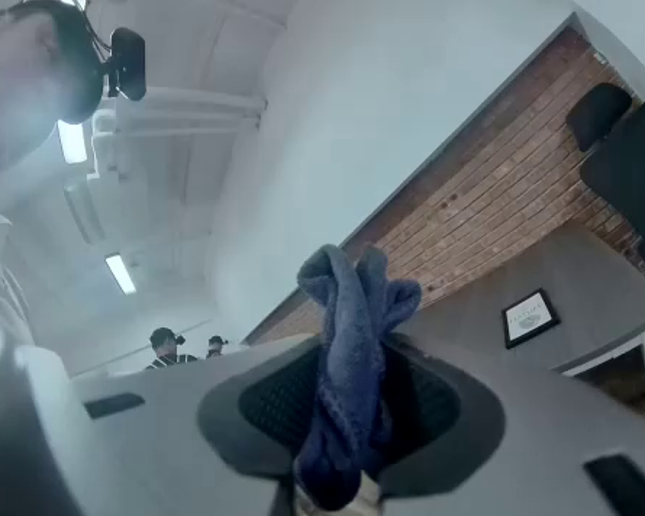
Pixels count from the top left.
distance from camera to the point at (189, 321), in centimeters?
387 centimeters
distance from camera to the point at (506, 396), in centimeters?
33 centimeters
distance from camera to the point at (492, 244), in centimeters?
92 centimeters
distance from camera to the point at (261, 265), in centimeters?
244 centimeters
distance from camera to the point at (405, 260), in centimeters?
133 centimeters
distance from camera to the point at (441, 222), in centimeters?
109 centimeters
